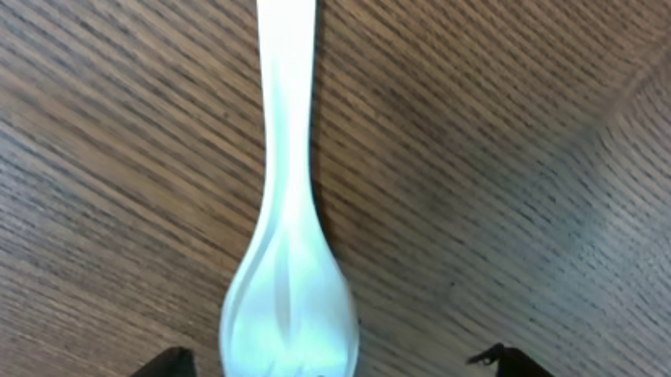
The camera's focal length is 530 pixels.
Q: Tell me the distance from the viewpoint to the loose white fork near column 291, row 218. No need to be exact. Don't use digits.
A: One hundred ten millimetres.
Q: What's the range from the camera to pixel column 272, row 293? No need to be exact. Don't use digits.
A: One hundred thirteen millimetres.
Q: From where this photo was taken, how far away is pixel column 249, row 368? No need to be exact. Don't use digits.
A: One hundred nineteen millimetres.
Q: Need depth of pixel column 423, row 151 from the camera. No need to be exact. Don't use digits.
A: One hundred eleven millimetres.
